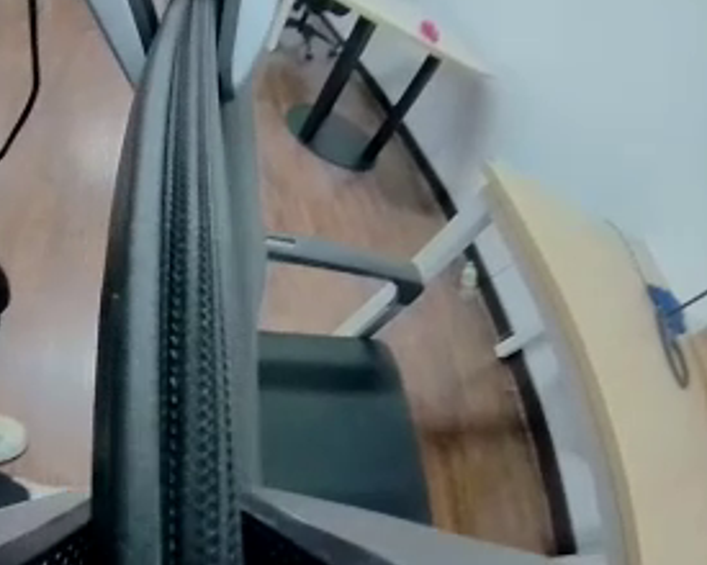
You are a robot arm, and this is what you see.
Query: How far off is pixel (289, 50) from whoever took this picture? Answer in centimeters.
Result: Somewhere near 282.0 cm.
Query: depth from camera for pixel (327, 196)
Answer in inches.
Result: Around 75.3 in.
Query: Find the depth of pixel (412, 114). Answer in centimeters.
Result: Maybe 266.6 cm.
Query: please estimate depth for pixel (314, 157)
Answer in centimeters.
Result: It's about 205.9 cm away.
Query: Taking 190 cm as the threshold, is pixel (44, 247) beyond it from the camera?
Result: no
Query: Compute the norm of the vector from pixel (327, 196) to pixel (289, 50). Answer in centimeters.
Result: ~168.5 cm
